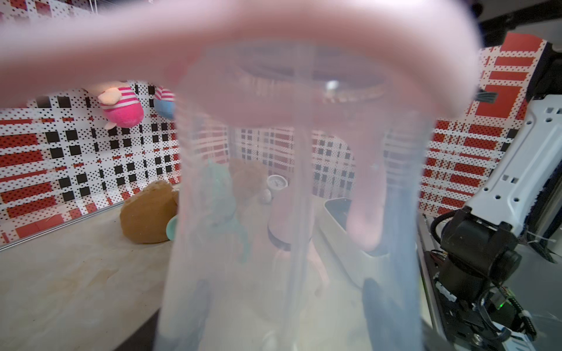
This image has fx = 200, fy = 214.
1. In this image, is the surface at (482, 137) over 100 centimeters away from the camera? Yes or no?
no
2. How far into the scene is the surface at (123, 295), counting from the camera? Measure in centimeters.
30.3 centimeters from the camera.
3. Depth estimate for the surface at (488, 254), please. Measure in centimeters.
It's roughly 27.9 centimeters from the lens.
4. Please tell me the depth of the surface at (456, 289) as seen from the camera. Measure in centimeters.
33.3 centimeters, roughly.
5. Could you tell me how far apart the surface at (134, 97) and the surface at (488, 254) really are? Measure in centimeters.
My estimate is 70.9 centimeters.
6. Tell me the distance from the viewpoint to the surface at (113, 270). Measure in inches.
13.4 inches.
